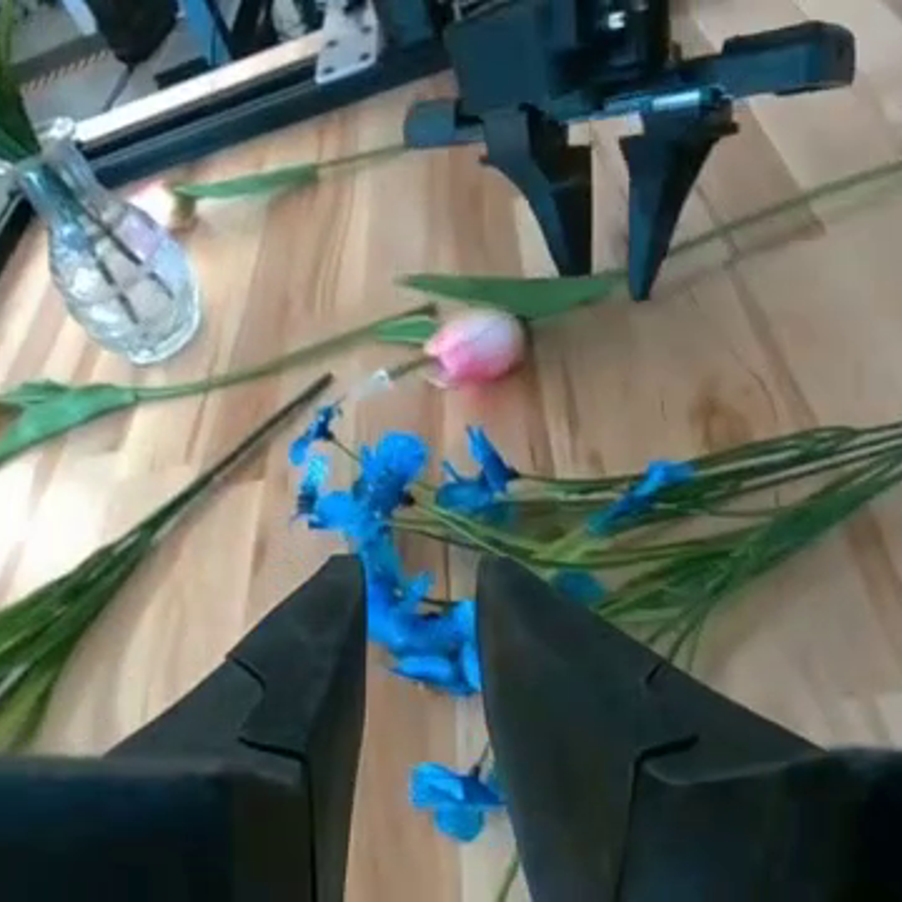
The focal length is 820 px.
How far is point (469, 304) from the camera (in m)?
0.406
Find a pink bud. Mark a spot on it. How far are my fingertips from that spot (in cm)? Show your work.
Where the fingertips would meet: pixel (429, 601), depth ≈ 11.0 cm
Pink bud: pixel (479, 342), depth ≈ 34.8 cm
Ahead = object depth - fingertip depth = 34.8 - 11.0 = 23.8 cm
Right of the fingertips ≈ 4.4 cm
Down from the fingertips ≈ -6.9 cm
Straight-line distance = √(ahead² + right² + down²) = √(23.8² + 4.4² + (-6.9)²) = 25.2 cm
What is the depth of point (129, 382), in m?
0.480
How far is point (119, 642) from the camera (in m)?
0.347
